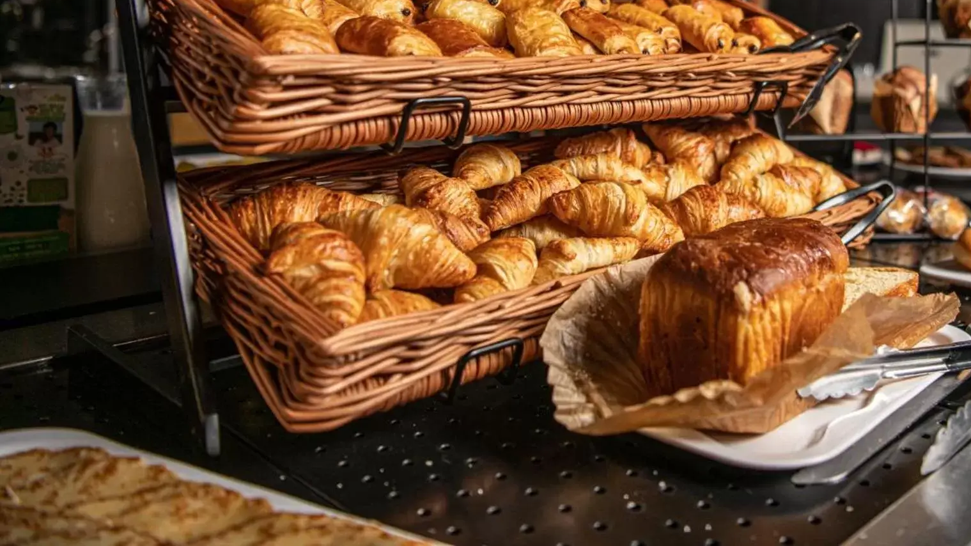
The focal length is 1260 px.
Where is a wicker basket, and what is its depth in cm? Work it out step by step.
Position in the image: (388, 84)
Opposite edges: (168, 53), (812, 84)
Span in pixels = sqrt((812 - 168)^2 + (84 - 53)^2) = 645 px
Actual span ≈ 47.8 cm
Distance = focal length * actual span / span in pixels = 1260 * 47.8 / 645 = 93.4 cm
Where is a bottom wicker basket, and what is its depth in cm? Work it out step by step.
Position in the image: (359, 353)
Opposite edges: (202, 295), (867, 211)
Span in pixels = sqrt((867 - 202)^2 + (295 - 211)^2) = 670 px
Actual span ≈ 46.9 cm
Distance = focal length * actual span / span in pixels = 1260 * 46.9 / 670 = 88.2 cm
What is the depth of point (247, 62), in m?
0.834
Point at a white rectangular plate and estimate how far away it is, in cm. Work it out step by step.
Position in the image: (809, 424)
Opposite edges: (647, 435), (969, 338)
Span in pixels = sqrt((969 - 647)^2 + (435 - 338)^2) = 336 px
Actual span ≈ 23.8 cm
Distance = focal length * actual span / span in pixels = 1260 * 23.8 / 336 = 89.2 cm
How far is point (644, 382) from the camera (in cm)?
96.1
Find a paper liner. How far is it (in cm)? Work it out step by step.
Position in the image: (718, 403)
Opposite edges: (549, 372), (957, 313)
Span in pixels = sqrt((957 - 549)^2 + (372 - 313)^2) = 412 px
Actual span ≈ 30.6 cm
Distance = focal length * actual span / span in pixels = 1260 * 30.6 / 412 = 93.6 cm
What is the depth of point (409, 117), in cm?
92.3
